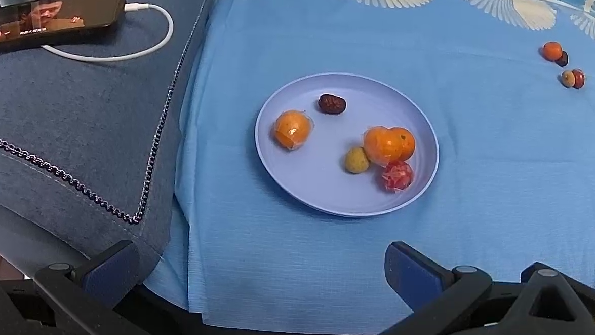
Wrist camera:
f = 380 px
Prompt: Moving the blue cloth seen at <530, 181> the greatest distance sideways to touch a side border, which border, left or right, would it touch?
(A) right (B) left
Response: (B)

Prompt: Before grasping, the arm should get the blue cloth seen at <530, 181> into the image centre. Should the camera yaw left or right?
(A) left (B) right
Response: (B)

